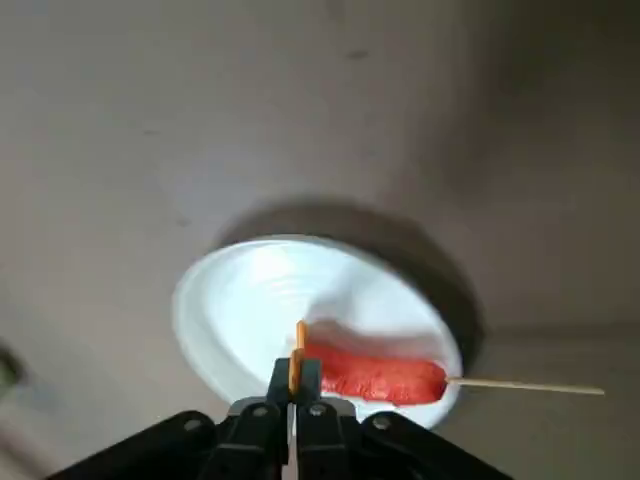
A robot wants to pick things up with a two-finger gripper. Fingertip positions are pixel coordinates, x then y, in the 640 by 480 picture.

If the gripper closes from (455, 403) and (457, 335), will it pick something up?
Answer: Yes

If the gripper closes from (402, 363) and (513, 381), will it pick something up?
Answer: No

